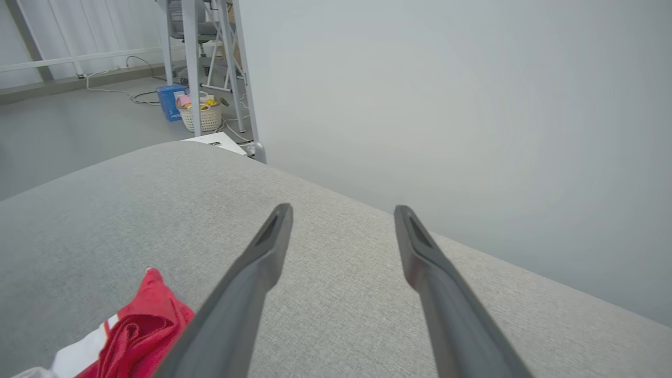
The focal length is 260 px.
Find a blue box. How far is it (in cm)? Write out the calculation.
Position in the image: (171, 92)
Edges: (170, 85), (177, 119)
Size in pixels = √((177 − 170)² + (119 − 85)²) = 35 px
Physical size ≈ 21.9 cm
Depth = focal length × physical size ÷ size in pixels = 260 × 21.9 ÷ 35 = 162.7 cm
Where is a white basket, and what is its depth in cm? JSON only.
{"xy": [211, 116], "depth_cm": 149.9}
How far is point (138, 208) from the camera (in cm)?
37.5
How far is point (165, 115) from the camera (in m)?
1.741
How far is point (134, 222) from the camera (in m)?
0.348
